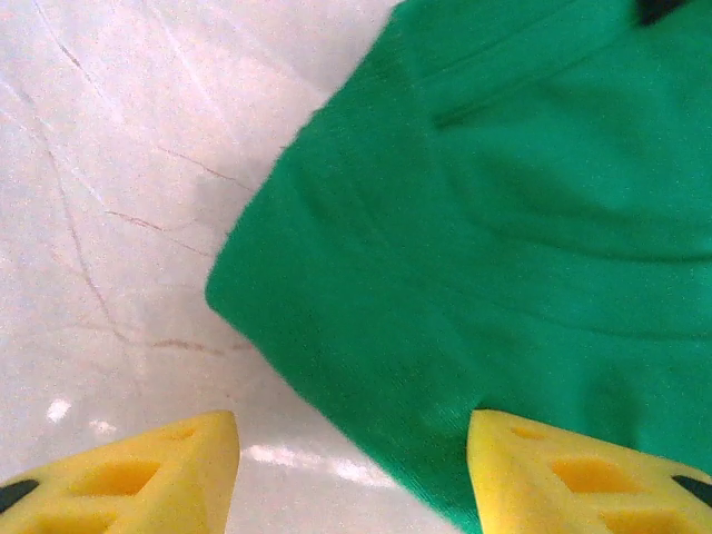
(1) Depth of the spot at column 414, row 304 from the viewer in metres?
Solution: 0.103
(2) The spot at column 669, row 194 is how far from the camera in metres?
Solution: 0.107
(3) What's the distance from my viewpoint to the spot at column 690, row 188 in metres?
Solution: 0.108
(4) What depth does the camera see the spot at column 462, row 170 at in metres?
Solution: 0.101
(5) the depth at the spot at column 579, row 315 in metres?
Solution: 0.109
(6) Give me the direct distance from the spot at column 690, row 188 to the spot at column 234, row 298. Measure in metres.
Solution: 0.115
